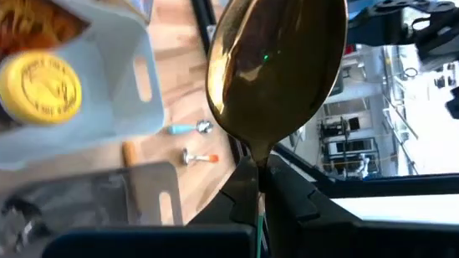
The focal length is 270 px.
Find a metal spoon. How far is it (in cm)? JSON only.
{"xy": [277, 45], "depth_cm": 9.5}
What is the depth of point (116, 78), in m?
0.363
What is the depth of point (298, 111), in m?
0.099
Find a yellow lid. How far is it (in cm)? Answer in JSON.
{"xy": [38, 83], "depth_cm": 17.2}
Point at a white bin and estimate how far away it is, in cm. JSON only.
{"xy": [116, 117], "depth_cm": 36.2}
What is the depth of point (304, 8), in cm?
9.1
